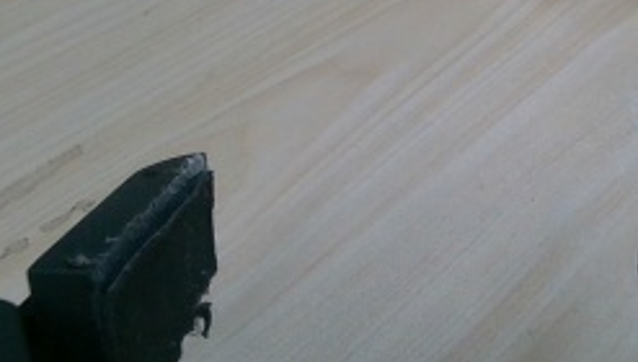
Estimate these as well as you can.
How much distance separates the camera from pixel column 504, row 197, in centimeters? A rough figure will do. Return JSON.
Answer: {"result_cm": 18}
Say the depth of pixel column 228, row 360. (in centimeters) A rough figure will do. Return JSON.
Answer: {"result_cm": 16}
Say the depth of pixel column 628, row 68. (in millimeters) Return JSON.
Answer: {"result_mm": 198}
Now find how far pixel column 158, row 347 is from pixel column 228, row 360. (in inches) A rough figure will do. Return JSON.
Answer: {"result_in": 3}
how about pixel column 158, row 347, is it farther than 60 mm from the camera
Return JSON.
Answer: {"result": true}
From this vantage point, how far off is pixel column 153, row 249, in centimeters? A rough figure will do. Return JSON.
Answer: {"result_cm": 8}
